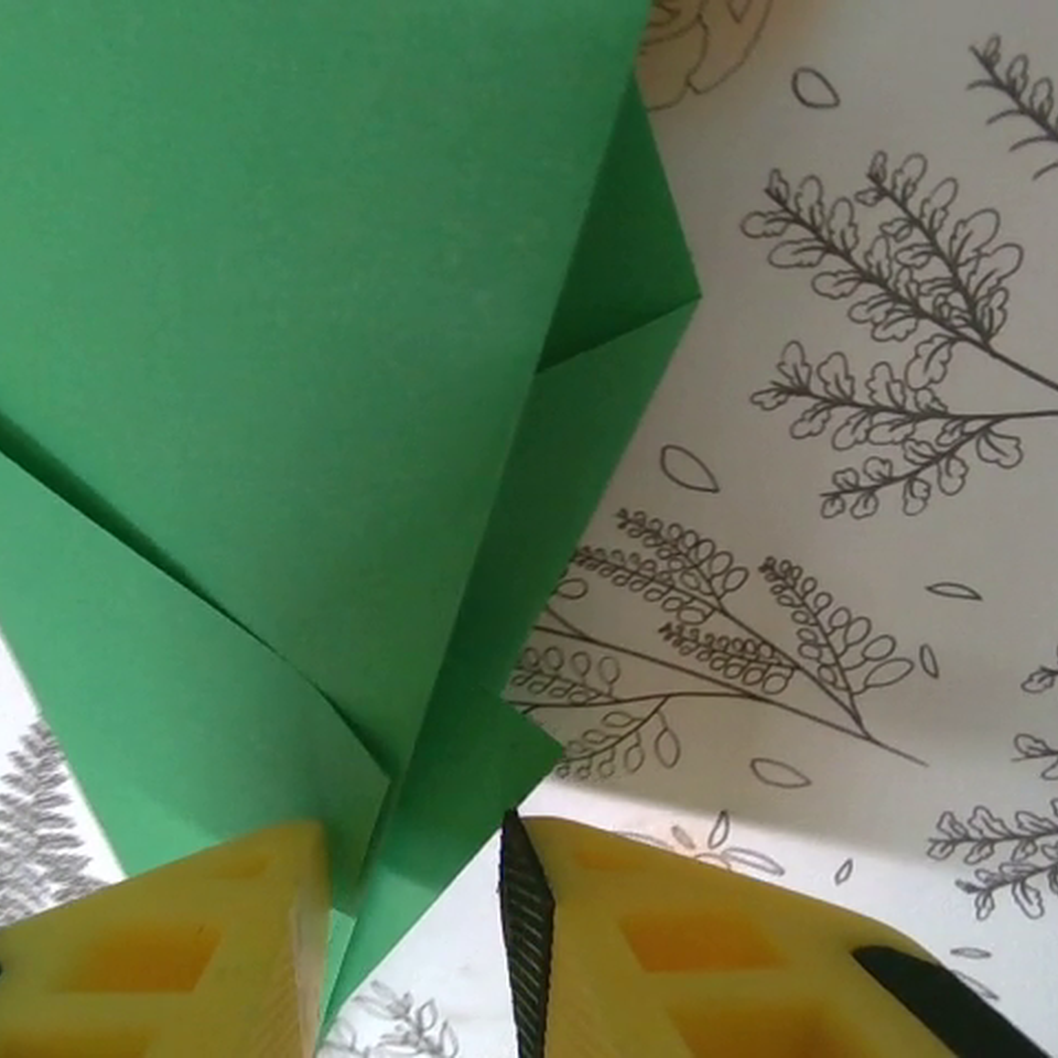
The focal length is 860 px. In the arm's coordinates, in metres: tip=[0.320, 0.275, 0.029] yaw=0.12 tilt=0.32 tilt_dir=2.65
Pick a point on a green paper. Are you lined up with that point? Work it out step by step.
Green paper: at (283, 309)
Going straight down, the gripper lands at: (420, 856)
Offset right in the image ≈ -0.007 m
Offset up in the image ≈ 0.057 m
Image right, in the arm's axes = (cos(yaw), sin(yaw)) = (cos(0.12), sin(0.12)) = (0.993, 0.120)
Image up, in the arm's axes = (-sin(yaw), cos(yaw)) = (-0.120, 0.993)
Move = offset right × image right + offset up × image up = -0.007 × (0.993, 0.120) + 0.057 × (-0.120, 0.993) = (-0.014, 0.056) m
Target = tip + move = (0.320, 0.275) + (-0.014, 0.056) = (0.306, 0.331) m
Length of the move = √((-0.014)² + 0.056²) = 0.058 m
Lined up (within 0.02 m)? 0.058 ≥ 0.02, so no
